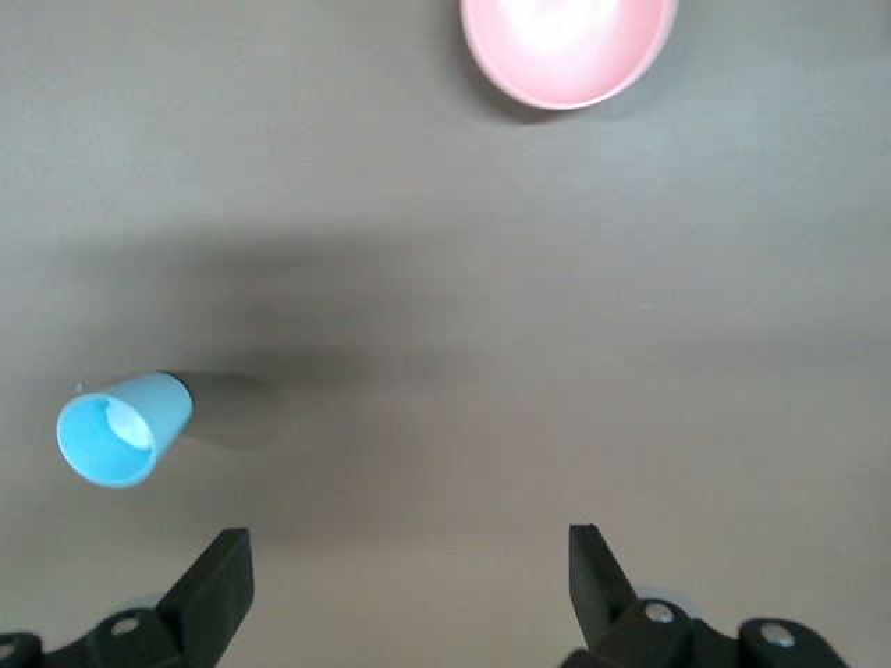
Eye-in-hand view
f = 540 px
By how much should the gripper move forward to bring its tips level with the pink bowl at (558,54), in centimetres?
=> 25.4 centimetres
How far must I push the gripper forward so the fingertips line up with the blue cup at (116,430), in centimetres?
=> 29.4 centimetres
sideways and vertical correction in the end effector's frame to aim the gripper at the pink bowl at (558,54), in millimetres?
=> right: 93 millimetres, up: 237 millimetres
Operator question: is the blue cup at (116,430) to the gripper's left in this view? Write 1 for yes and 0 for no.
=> 1
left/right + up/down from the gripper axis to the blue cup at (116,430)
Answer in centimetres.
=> left: 27.2 centimetres, down: 5.6 centimetres
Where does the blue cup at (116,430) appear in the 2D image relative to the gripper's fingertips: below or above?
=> above
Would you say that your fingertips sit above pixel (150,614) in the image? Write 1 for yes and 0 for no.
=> 1
